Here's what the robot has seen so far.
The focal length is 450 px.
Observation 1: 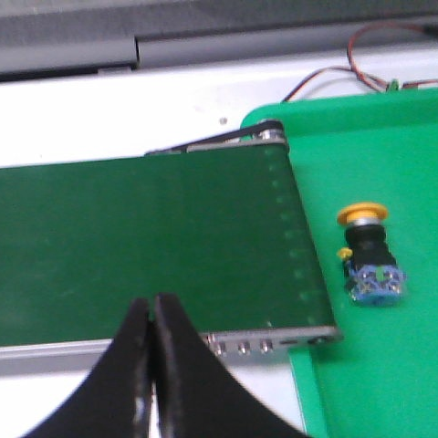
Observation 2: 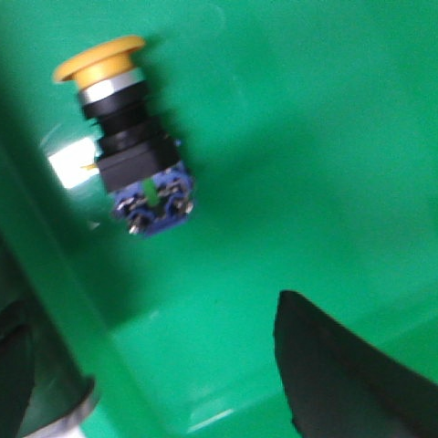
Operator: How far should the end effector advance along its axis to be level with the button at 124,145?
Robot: ~82mm
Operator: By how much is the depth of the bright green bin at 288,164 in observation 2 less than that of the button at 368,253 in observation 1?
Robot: 89mm
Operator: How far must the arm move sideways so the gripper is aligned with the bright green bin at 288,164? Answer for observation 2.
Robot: Right 65mm
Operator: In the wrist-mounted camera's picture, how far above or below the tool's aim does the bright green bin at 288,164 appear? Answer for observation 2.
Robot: Up 15mm
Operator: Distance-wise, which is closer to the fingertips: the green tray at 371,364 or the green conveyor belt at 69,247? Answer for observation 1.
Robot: The green conveyor belt
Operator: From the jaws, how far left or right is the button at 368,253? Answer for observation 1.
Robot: Right 147mm
